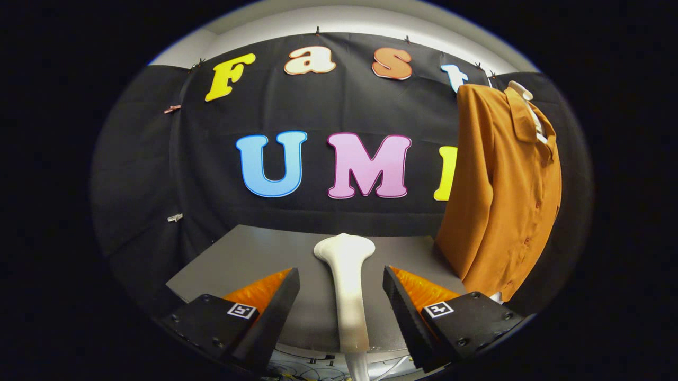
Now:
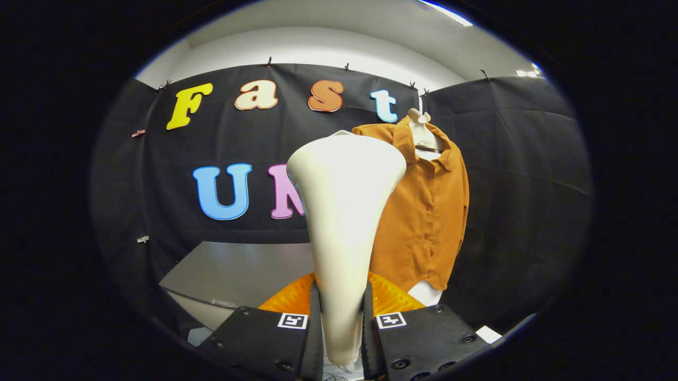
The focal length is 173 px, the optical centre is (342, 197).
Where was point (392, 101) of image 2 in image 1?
[464, 77]
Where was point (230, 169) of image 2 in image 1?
[280, 138]
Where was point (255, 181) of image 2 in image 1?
[311, 152]
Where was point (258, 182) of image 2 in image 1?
[315, 154]
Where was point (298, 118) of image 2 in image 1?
[362, 83]
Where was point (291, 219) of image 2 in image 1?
[352, 199]
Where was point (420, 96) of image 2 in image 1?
[489, 78]
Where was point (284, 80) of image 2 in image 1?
[340, 46]
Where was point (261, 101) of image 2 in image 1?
[316, 66]
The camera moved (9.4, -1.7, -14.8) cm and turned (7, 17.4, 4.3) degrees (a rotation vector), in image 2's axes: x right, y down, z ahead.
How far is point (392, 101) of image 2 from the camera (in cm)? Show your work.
In image 1: (464, 77)
Lens distortion: too large to triangulate
Depth ≈ 99.2 cm
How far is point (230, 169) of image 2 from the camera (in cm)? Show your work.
In image 1: (280, 138)
Lens distortion: too large to triangulate
Depth ≈ 72.4 cm
